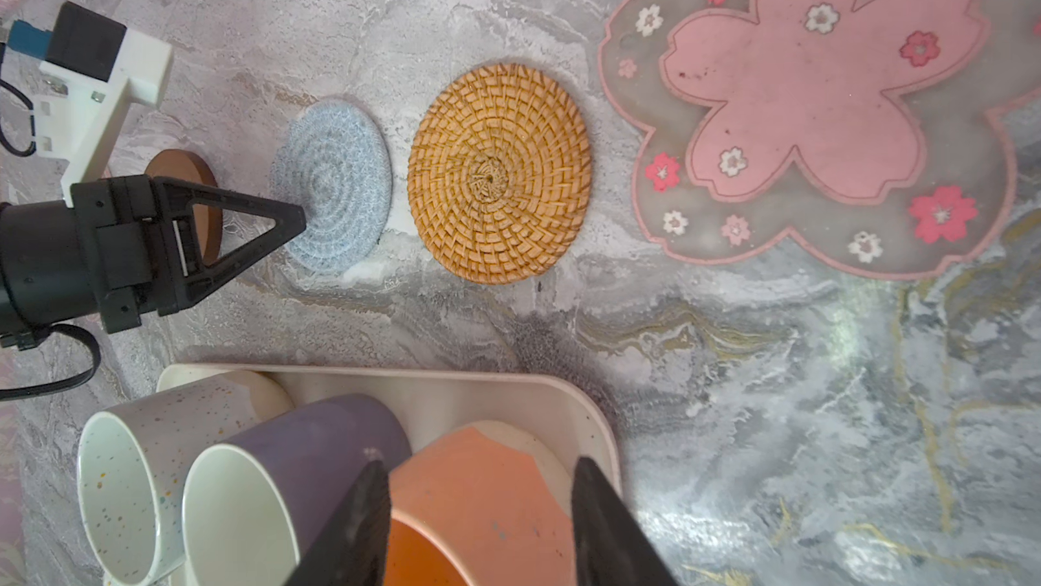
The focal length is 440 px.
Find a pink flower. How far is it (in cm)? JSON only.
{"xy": [941, 210], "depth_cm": 15.0}
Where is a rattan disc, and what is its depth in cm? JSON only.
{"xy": [501, 149], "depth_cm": 22.6}
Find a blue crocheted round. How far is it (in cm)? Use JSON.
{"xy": [333, 168], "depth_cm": 28.9}
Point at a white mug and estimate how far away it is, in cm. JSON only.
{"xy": [143, 440], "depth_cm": 22.4}
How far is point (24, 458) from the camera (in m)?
0.543
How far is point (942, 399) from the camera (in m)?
0.153
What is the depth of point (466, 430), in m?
0.203
